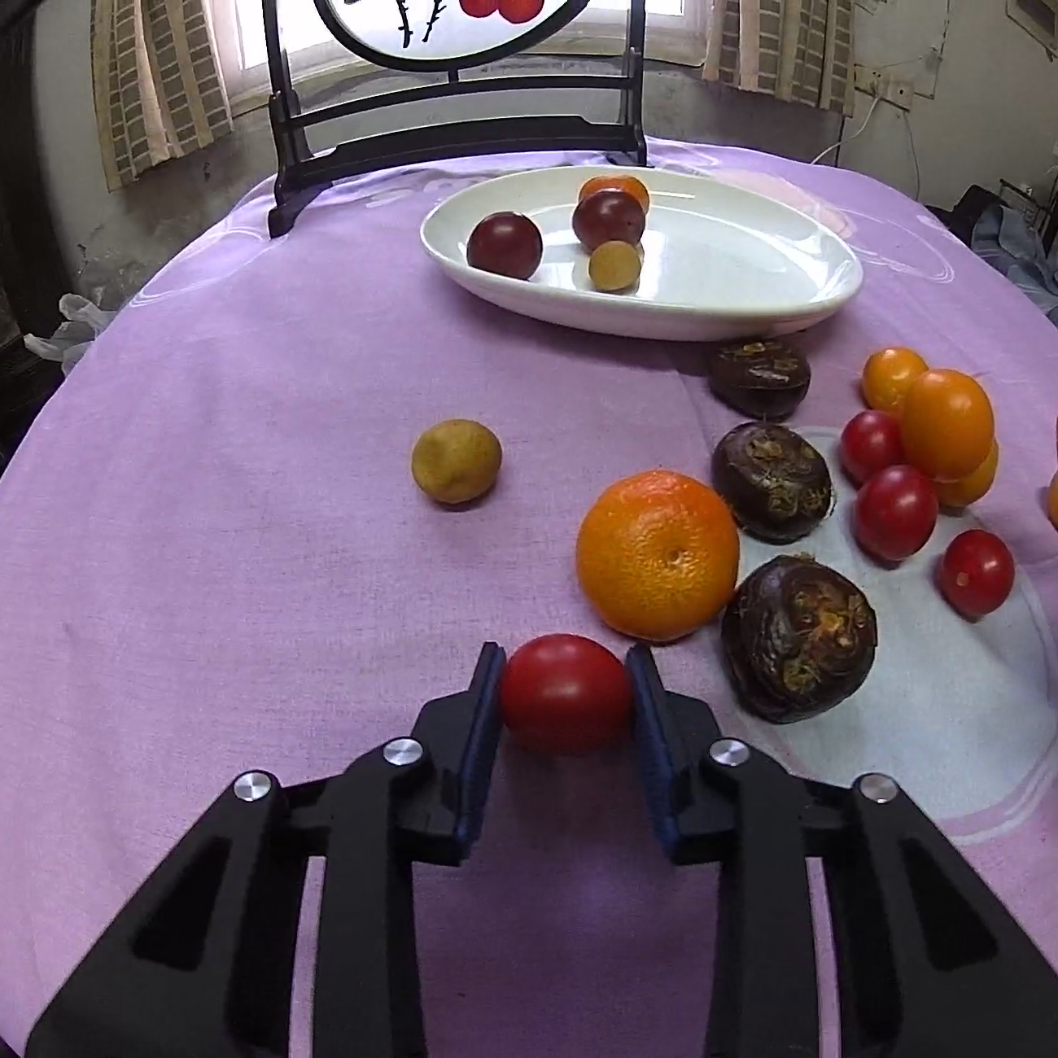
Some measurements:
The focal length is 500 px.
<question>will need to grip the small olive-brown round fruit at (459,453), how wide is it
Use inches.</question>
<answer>1.1in.</answer>
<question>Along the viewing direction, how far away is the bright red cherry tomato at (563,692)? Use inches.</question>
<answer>4.0in.</answer>
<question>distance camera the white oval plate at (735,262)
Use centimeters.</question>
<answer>26.3cm.</answer>
